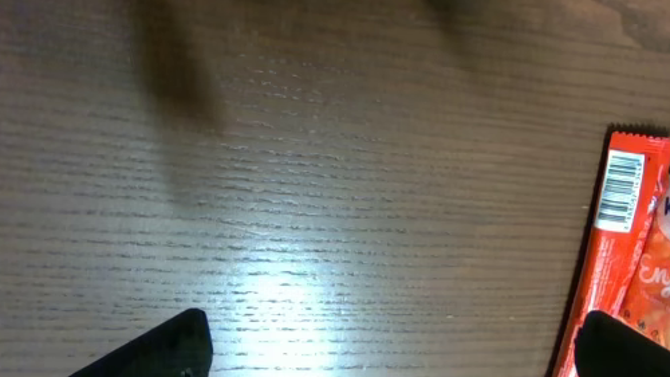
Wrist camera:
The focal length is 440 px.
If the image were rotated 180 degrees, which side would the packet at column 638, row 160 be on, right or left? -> left
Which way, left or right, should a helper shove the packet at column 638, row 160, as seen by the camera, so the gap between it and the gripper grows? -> right
